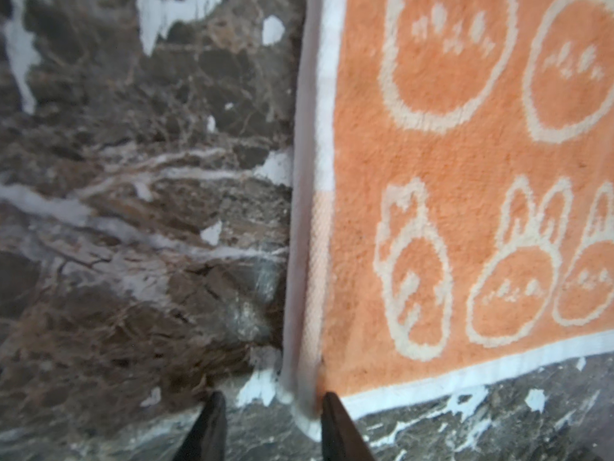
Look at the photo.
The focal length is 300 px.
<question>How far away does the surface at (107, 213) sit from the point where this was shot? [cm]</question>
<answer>7</answer>
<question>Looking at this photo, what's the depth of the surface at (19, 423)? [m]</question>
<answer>0.07</answer>
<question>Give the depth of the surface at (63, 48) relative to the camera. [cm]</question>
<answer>6</answer>
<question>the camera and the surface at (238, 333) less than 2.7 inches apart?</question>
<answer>No.</answer>
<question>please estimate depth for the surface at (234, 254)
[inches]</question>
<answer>3</answer>
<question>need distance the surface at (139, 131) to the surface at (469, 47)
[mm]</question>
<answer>97</answer>
